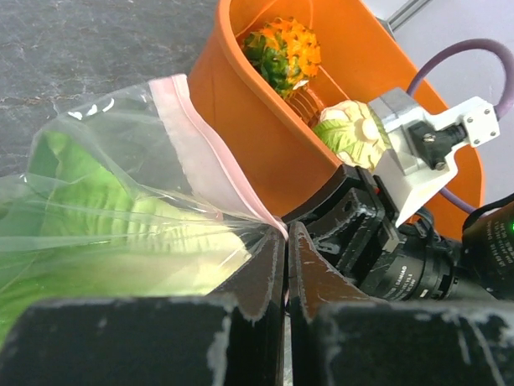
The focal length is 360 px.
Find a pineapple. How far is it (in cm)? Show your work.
Pixel: (280, 48)
Edge pixels: (264, 27), (309, 79)
Span in the image = sqrt((309 - 264)**2 + (79 - 27)**2) = 69 px
Actual span ~ 8.3 cm
Depth = focal length * actual span / span in the image = 360 * 8.3 / 69 = 43.3 cm
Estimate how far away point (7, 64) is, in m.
0.341
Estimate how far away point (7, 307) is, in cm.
24.8
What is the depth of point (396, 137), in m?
0.205
